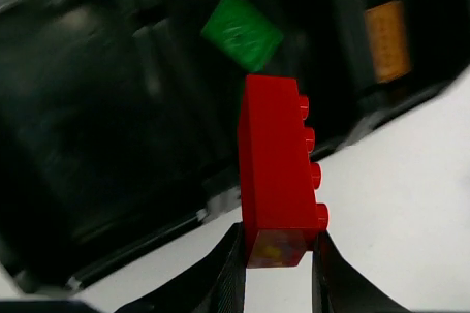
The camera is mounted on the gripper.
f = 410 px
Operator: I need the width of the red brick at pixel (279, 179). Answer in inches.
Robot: I'd say 1.1 in.
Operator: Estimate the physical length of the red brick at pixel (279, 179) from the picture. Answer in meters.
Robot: It comes to about 0.068 m.
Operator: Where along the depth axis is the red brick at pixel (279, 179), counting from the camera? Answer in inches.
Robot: Somewhere near 4.9 in.
